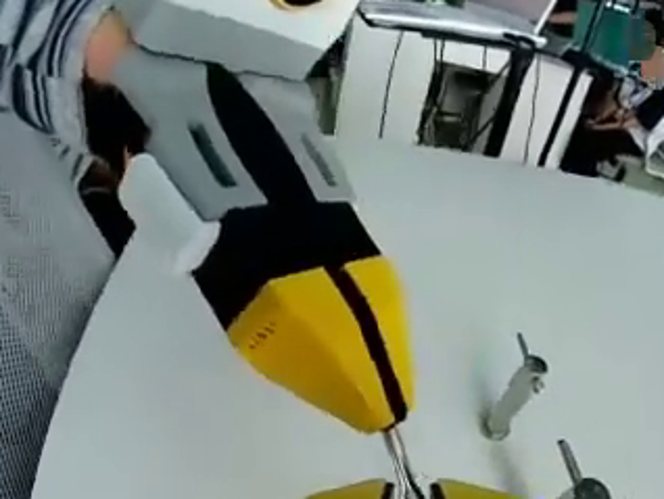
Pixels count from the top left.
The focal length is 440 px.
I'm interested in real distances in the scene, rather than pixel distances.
Query: Distance, the point at (493,170) to the point at (303,34)? Reply in plain English.
Result: About 45.8 cm.
Query: Say which is nearer to the lens: the point at (303,34) or the point at (650,259). Reply in plain English.
Result: The point at (303,34) is the nearer one.
Query: Tell me how far into the scene the point at (11,316) sits, measured from the camera. Reply in plain English.
Result: Approximately 22.5 cm.
Query: Depth estimate for the point at (493,170), please. Reply in plain English.
Result: Looks like 54.2 cm.
Query: How big is the depth gap between the point at (546,245) and the point at (159,211)? Reply in plain English.
Result: Looks like 30.4 cm.
Query: Let me know the depth of the point at (598,376). Reply in plain English.
Result: Its depth is about 26.9 cm.
Query: How far is the point at (650,259) located from the point at (546,245)? Reply in plain English.
Result: It's about 15.4 cm.
